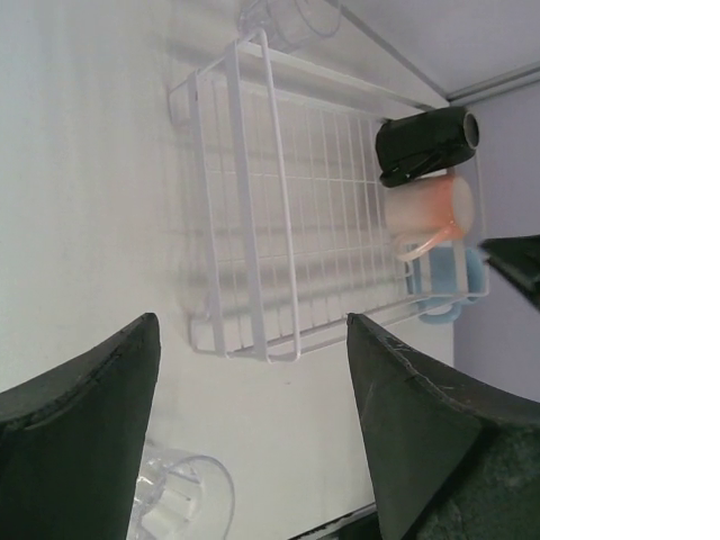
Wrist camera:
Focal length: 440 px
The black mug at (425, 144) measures 2.9 inches across.
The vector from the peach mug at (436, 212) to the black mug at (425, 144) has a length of 3.4 inches.
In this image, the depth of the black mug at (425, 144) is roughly 21.5 inches.
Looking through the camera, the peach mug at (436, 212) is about 21.5 inches away.
